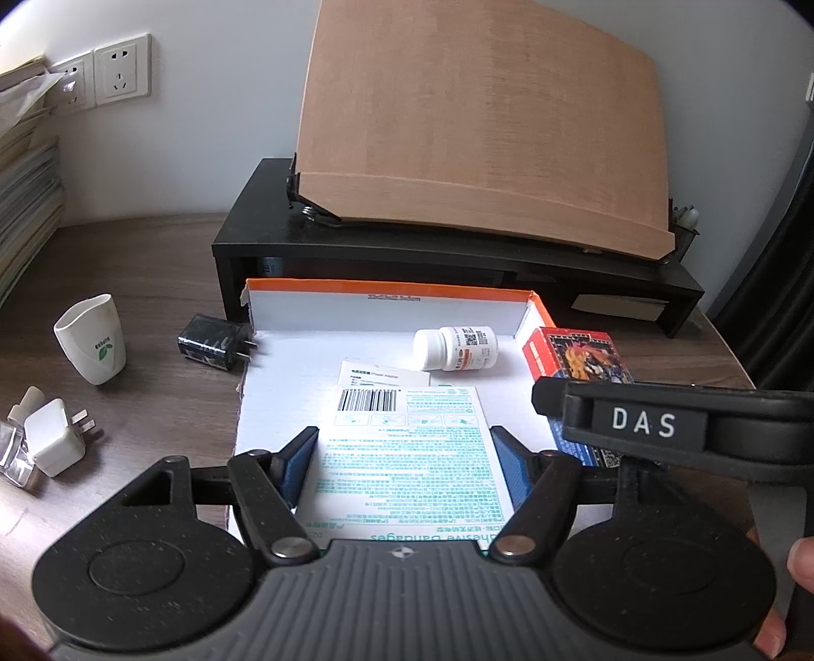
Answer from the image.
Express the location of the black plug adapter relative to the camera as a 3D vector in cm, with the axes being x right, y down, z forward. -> (-13.4, -0.3, 24.3)
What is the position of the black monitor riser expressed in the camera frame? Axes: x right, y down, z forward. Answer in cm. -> (3.8, -6.7, 26.5)
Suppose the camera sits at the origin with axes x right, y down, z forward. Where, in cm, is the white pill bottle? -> (3.5, 0.0, 26.0)
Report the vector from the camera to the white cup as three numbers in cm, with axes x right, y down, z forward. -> (-21.3, -0.7, 19.6)
